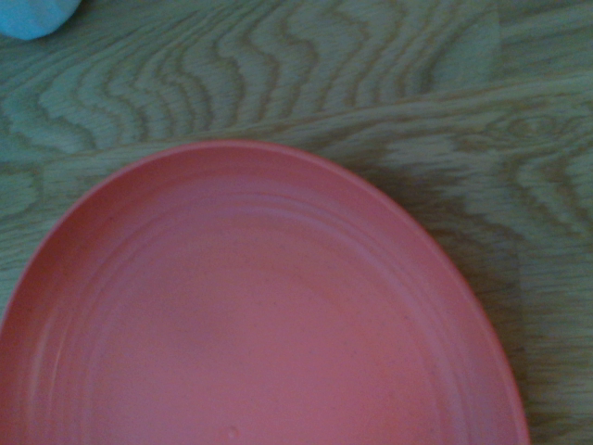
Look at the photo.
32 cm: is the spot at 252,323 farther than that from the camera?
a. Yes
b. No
b.
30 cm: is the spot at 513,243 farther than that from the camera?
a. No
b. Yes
a.
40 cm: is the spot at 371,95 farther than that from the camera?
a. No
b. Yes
a.
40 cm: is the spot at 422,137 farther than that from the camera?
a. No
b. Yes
a.
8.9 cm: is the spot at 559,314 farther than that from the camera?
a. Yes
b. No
a.
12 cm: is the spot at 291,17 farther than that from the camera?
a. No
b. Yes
b.
